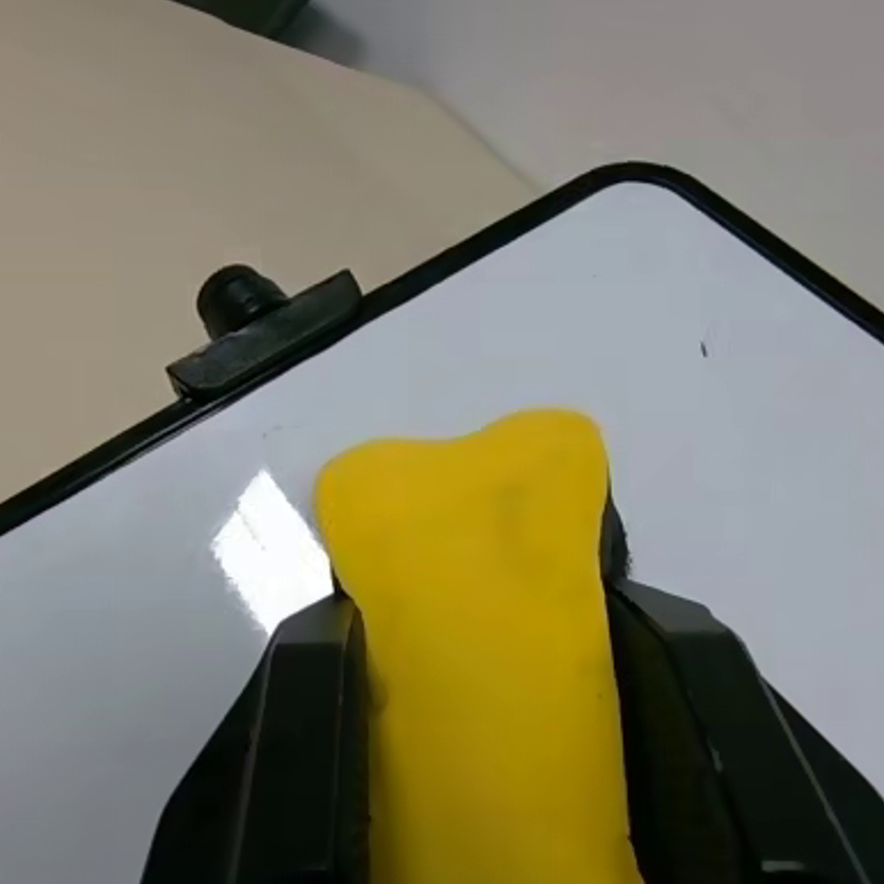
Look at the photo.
Question: Planning a pinch grasp on the small black knob seen at (237, 294): how wide is it (inches)?
Answer: ~0.5 inches

Question: Find the depth of the small black knob seen at (237, 294). Use inches.
Answer: ~5.6 inches

